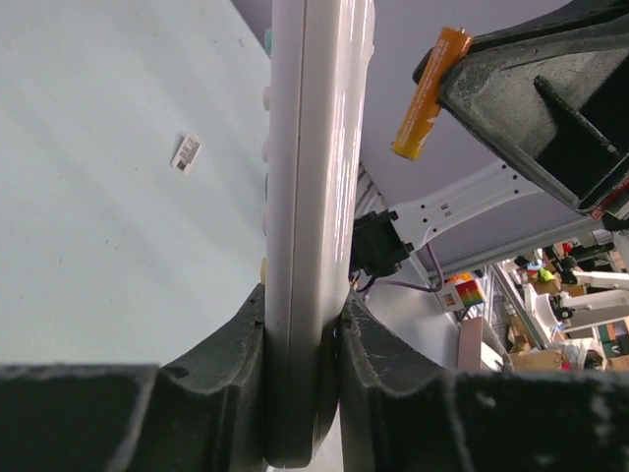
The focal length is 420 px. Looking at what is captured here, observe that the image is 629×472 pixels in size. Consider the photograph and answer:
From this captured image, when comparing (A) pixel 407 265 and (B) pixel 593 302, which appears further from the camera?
(B) pixel 593 302

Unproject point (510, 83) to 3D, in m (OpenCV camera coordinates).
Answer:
(0.064, -0.050, 0.138)

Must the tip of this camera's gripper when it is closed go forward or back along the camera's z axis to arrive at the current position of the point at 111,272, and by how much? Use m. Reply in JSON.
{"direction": "forward", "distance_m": 0.258}

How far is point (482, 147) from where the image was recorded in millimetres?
781

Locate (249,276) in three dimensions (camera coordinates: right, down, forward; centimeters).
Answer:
(-8.4, 5.2, 54.4)

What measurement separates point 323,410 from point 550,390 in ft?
0.265

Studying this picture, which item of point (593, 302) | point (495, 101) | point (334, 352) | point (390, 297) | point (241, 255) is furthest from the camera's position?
point (593, 302)

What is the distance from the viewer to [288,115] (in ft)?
0.278

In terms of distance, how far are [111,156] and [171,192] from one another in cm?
7.5

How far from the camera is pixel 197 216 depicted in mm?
514

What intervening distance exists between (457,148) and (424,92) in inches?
28.12

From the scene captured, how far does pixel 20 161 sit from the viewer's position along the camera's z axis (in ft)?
1.248

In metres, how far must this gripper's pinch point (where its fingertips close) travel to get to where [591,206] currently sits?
0.114

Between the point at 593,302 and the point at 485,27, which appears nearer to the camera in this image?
the point at 485,27

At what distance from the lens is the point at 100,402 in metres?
0.033

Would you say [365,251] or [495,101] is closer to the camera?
[495,101]

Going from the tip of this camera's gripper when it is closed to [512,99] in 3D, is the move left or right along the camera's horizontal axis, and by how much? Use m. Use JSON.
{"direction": "right", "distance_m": 0.069}

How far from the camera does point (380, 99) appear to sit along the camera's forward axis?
81.2 cm

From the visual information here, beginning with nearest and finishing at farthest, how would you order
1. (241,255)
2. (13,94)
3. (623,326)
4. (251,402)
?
(251,402), (13,94), (241,255), (623,326)

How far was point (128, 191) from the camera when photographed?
17.88 inches

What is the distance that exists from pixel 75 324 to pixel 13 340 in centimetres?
4.8

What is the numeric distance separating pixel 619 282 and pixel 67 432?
1.566 m

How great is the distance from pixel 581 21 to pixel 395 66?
657 mm

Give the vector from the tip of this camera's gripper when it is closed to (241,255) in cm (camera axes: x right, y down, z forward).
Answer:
(-9.2, 0.6, 39.8)

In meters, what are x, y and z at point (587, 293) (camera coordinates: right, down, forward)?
(0.898, 0.189, 1.386)

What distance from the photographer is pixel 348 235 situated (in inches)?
4.16

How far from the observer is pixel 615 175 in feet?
0.519
